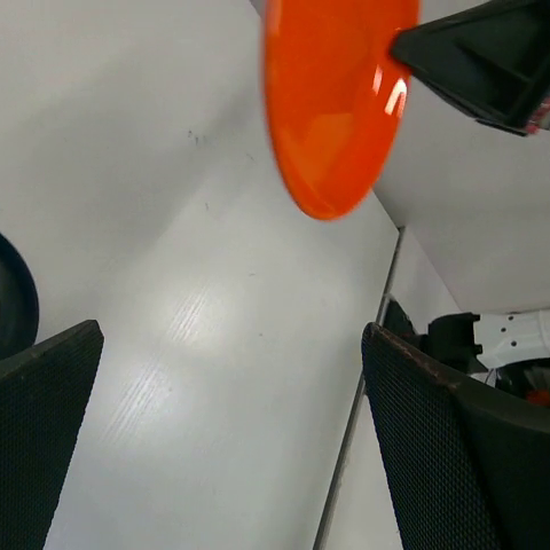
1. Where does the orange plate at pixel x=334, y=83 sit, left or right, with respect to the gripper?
For the orange plate, it's right.
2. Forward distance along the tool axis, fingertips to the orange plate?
Around 0.127 m to go.
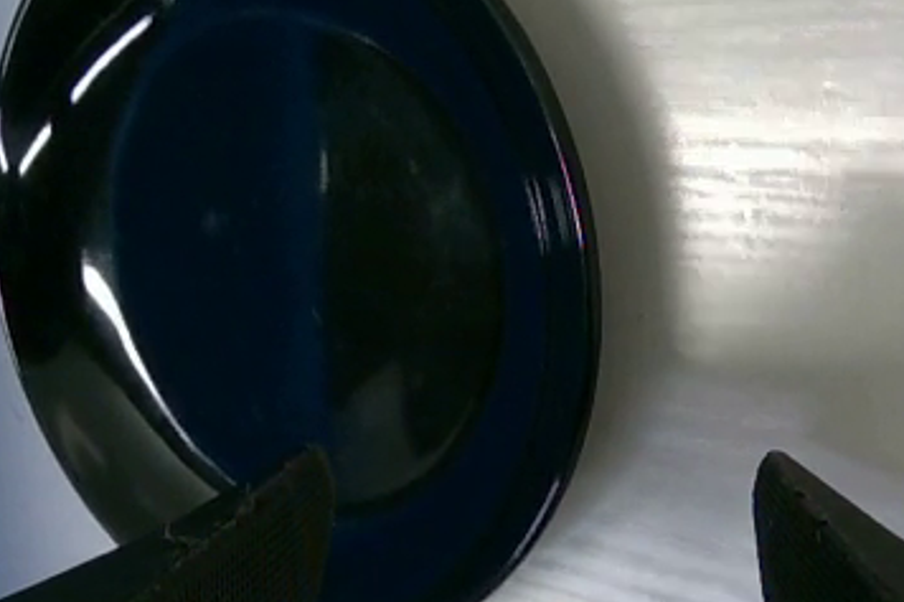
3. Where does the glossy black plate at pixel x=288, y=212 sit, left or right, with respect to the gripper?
For the glossy black plate, it's left.
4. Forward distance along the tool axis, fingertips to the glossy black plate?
Around 0.059 m to go.
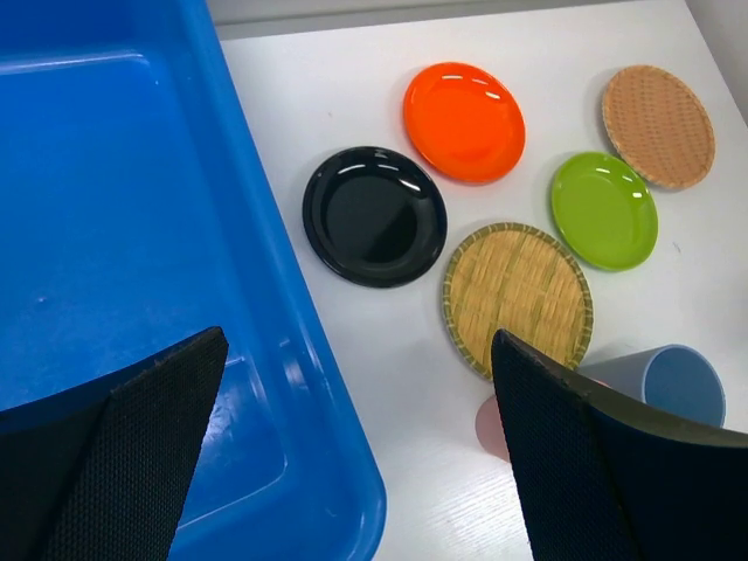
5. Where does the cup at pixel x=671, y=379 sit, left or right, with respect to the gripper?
For the cup at pixel x=671, y=379, it's right.
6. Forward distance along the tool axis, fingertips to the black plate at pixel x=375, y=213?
Around 0.272 m to go.
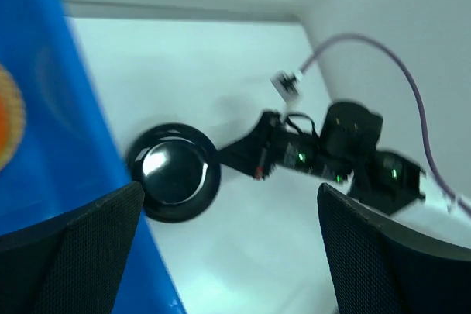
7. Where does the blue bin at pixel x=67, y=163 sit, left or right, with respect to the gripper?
For the blue bin, it's left.
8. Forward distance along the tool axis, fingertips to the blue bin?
Around 0.114 m to go.
